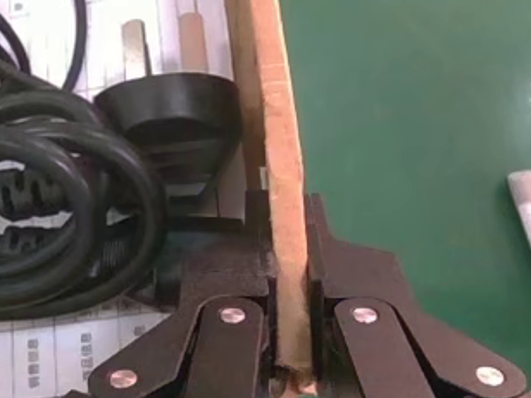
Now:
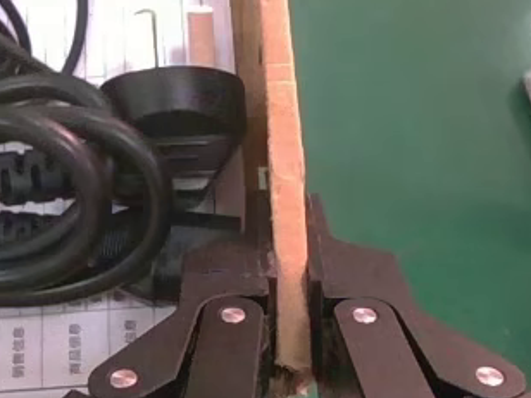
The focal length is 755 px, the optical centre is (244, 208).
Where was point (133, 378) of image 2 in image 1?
on the gripper
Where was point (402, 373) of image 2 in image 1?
on the gripper
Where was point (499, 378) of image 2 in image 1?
on the gripper
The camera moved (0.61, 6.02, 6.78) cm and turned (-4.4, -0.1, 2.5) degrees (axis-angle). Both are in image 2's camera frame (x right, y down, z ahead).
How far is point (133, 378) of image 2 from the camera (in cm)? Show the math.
Same point in image 1: it moves with the camera, so can't triangulate
Depth: about 10.2 cm
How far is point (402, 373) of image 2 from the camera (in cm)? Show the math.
Same point in image 1: it moves with the camera, so can't triangulate
Depth: about 10.0 cm
